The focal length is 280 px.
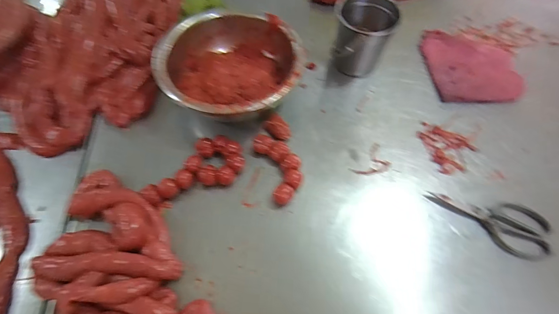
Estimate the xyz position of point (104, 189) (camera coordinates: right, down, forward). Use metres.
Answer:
(-0.312, 0.057, 0.508)

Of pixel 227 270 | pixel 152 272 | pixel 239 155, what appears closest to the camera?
pixel 152 272

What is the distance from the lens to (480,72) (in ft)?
2.167

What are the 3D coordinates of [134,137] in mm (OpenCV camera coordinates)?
(-311, -43, 611)

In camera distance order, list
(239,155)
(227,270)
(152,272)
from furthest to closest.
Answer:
1. (239,155)
2. (227,270)
3. (152,272)

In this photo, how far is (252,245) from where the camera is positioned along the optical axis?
0.497 m

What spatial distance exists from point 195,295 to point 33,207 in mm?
348

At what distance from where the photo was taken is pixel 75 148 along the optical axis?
1.908 ft

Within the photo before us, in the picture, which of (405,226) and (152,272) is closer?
(152,272)

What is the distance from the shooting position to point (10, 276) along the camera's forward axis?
46.3 cm

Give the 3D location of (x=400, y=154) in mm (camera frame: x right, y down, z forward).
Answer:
(240, -4, 567)

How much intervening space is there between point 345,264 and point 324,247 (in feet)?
0.151

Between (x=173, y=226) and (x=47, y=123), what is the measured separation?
0.347 m

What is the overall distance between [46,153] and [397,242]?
2.287 feet

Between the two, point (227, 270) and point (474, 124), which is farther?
point (474, 124)

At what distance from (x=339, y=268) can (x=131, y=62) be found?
0.614 m

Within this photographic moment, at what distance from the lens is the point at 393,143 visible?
0.578m

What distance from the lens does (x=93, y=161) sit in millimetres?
561

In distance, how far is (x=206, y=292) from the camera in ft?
1.486

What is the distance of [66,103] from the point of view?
22.77 inches

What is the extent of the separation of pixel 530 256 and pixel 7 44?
1083 mm

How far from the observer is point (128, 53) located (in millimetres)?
637

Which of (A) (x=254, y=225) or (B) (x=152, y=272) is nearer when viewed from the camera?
(B) (x=152, y=272)
